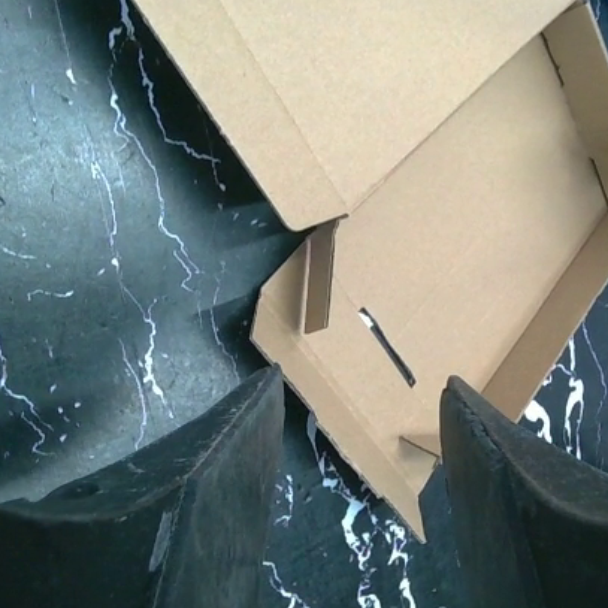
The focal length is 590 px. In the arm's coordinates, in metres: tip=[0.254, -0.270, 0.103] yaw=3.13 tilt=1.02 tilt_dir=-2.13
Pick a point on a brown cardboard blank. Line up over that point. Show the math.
Brown cardboard blank: pixel (481, 251)
Where the gripper would land: (207, 355)
Gap right in the picture ≈ 0.150 m
Gap up in the picture ≈ 0.044 m
Picture right, in the arm's axes = (cos(yaw), sin(yaw)) = (cos(3.13), sin(3.13)) = (-1.000, 0.012)
Picture up, in the arm's axes = (-sin(yaw), cos(yaw)) = (-0.012, -1.000)
Move = gap right × picture right + gap up × picture up = 0.150 × (-1.000, 0.012) + 0.044 × (-0.012, -1.000) = (-0.151, -0.042) m
New position = tip + move = (0.254, -0.270) + (-0.151, -0.042) = (0.103, -0.312) m
Distance to move = √((-0.151)² + (-0.042)²) = 0.157 m
Lined up already (within 0.02 m)? 0.157 ≥ 0.02, so no
